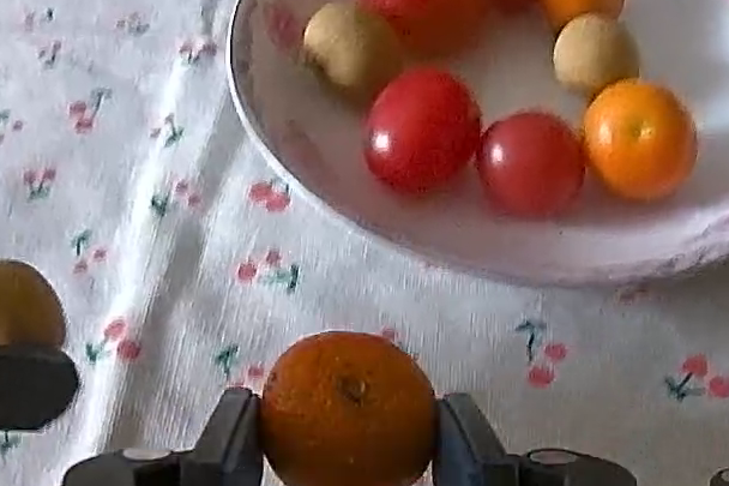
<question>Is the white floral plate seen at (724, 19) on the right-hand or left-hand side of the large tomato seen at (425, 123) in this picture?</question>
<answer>right</answer>
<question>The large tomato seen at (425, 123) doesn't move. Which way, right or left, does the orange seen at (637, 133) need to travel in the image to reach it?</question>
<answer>left</answer>
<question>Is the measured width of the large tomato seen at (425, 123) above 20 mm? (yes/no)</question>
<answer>yes</answer>
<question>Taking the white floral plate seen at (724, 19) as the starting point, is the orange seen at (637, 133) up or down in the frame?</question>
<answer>down</answer>
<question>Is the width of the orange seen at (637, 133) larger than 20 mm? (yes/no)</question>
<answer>yes</answer>
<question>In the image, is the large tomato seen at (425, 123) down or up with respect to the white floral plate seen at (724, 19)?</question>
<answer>down</answer>
